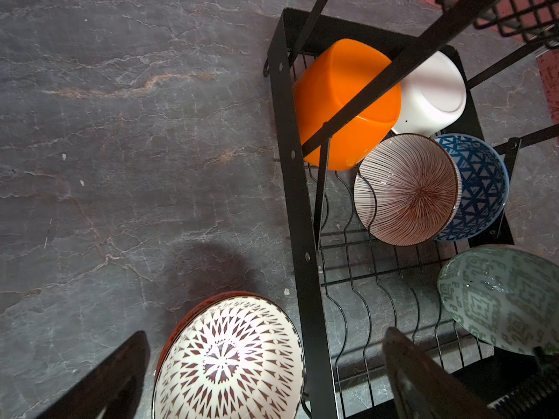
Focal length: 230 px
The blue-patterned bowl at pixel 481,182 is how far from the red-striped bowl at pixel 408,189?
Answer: 6.7 cm
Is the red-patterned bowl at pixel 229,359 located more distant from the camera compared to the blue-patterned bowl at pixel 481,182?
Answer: No
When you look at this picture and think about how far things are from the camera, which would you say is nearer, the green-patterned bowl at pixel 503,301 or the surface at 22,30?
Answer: The surface at 22,30
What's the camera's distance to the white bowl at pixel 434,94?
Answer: 30.2 cm
